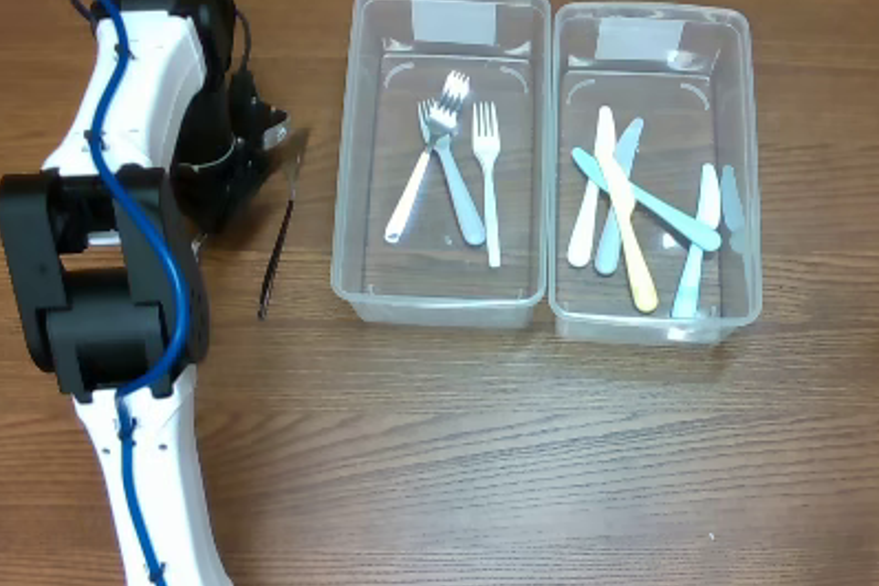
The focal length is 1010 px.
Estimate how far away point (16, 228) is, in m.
0.56
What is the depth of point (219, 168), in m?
0.85
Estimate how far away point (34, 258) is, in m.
0.57
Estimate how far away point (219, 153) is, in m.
0.83
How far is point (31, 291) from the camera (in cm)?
57.5
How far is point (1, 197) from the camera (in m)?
0.56
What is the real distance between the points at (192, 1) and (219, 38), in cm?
4.5
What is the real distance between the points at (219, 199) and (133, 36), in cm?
19.8
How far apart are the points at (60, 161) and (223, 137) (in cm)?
25.1
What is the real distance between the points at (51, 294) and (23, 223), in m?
0.04
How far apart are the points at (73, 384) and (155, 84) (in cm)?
19.6
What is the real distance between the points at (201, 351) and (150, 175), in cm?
11.7
